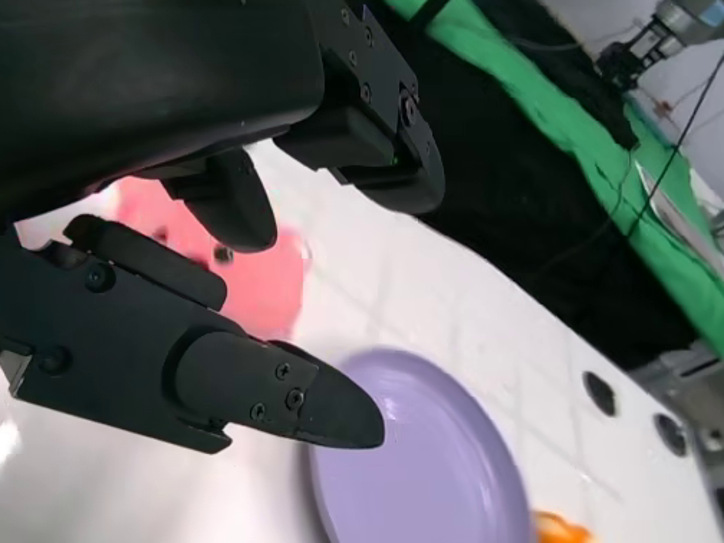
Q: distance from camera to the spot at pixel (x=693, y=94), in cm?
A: About 186.6 cm
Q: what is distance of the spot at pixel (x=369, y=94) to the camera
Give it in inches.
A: About 4.9 in
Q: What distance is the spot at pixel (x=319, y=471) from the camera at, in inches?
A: About 13.8 in
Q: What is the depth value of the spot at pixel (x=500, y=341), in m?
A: About 0.620 m
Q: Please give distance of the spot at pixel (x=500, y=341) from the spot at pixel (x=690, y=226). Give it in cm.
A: About 73.8 cm
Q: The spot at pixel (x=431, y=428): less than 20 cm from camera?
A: No
